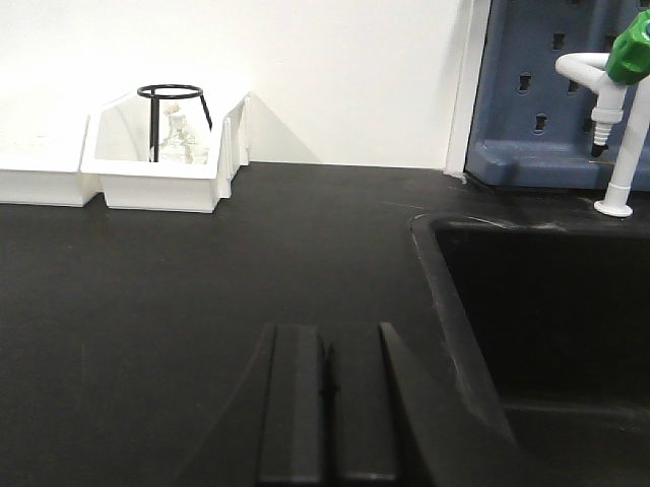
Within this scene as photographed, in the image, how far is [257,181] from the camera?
0.72 m

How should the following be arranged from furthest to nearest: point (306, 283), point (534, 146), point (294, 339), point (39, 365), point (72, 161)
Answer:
point (534, 146) > point (72, 161) > point (306, 283) > point (39, 365) > point (294, 339)

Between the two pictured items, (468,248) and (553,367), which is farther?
(553,367)

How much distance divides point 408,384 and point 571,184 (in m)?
0.69

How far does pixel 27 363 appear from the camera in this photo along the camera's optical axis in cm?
36.0

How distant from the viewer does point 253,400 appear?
8.7 cm

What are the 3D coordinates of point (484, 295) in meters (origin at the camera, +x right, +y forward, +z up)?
(0.205, 0.644, -0.088)

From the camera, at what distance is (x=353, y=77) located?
29.49 inches

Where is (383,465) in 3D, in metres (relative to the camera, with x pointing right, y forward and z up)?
(0.009, 0.076, -0.036)

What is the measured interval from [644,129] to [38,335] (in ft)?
2.19

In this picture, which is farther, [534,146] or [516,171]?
[534,146]

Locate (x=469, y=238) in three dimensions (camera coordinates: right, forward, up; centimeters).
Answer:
(17.7, 61.3, -1.5)

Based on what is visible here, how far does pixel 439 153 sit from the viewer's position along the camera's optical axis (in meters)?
0.79

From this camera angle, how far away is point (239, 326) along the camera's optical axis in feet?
1.34

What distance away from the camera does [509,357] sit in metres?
0.68

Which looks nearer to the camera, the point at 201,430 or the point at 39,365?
the point at 201,430

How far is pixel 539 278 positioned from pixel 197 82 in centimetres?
55.3

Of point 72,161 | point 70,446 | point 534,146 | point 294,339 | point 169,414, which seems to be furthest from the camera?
point 534,146

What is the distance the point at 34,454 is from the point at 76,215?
355 millimetres

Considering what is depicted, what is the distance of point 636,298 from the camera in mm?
634

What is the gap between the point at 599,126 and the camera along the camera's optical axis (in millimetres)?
469

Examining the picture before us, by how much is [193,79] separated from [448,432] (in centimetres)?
75.7

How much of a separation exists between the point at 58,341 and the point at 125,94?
1.356ft
